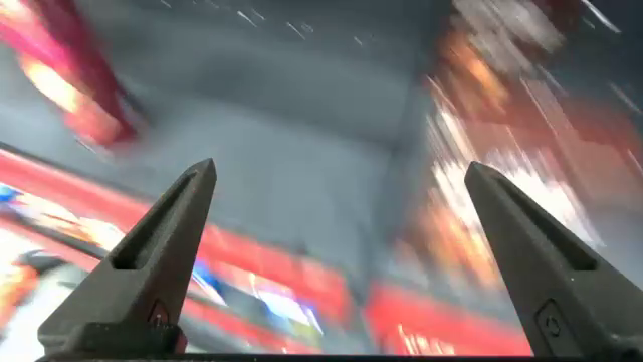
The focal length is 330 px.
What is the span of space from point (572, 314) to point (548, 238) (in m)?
0.02

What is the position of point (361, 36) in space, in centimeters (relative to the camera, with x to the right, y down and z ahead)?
(4.9, -17.0, 39.4)

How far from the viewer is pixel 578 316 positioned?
69 mm

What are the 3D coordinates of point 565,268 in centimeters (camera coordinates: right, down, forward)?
(5.7, 2.1, 7.7)

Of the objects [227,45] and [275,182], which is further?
[227,45]

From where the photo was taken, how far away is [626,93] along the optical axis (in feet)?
1.11

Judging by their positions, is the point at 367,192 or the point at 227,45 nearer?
the point at 367,192

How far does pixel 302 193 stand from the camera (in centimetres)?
31.1

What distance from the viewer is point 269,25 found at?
44.4 centimetres

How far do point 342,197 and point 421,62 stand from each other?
19.2 cm

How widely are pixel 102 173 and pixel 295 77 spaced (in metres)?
0.24

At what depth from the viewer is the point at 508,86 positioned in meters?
0.36

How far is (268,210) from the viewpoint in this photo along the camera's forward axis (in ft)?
0.97

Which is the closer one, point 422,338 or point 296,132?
point 422,338

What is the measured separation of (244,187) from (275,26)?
24.8cm

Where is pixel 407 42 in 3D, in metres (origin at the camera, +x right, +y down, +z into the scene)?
(0.100, -0.156, 0.378)

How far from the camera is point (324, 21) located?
401mm

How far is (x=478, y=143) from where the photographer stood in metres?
0.36

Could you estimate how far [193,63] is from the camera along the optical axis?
423 mm

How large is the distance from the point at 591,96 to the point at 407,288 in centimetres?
29.3

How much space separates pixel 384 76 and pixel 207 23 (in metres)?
0.27
